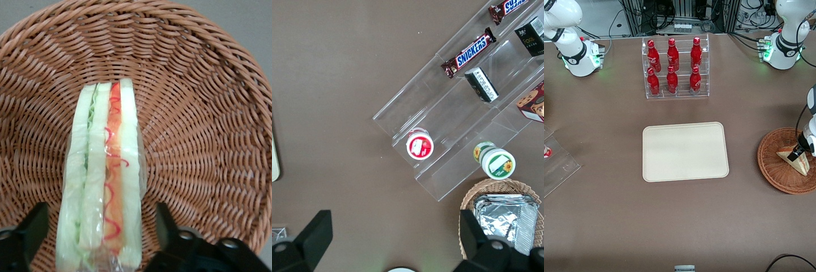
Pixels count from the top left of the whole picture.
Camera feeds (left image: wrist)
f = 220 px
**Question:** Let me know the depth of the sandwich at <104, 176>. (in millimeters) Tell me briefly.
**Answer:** Along the camera's viewing axis, the sandwich at <104, 176> is 134 millimeters out.

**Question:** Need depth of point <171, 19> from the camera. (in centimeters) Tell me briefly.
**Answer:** The depth of point <171, 19> is 17.4 centimeters.

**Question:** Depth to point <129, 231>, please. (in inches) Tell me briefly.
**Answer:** The distance between the lens and point <129, 231> is 4.9 inches.

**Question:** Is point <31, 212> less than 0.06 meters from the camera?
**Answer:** No

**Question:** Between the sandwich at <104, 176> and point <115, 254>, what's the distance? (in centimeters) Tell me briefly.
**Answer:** A string stretched from the sandwich at <104, 176> to point <115, 254> would measure 4.4 centimeters.

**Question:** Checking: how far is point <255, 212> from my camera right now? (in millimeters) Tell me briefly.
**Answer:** Point <255, 212> has a depth from the camera of 209 millimeters.

